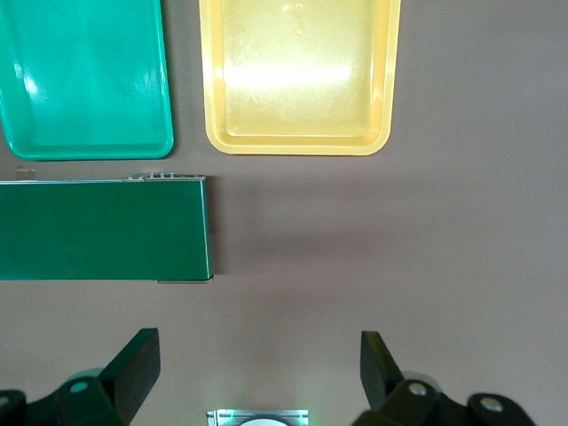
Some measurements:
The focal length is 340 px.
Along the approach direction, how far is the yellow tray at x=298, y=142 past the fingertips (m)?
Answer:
0.365 meters
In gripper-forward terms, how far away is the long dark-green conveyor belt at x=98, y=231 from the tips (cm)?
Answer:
33.8 centimeters
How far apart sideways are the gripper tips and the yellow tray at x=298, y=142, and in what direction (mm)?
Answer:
Right: 33 millimeters
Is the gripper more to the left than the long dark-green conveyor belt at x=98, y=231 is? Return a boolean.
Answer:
False
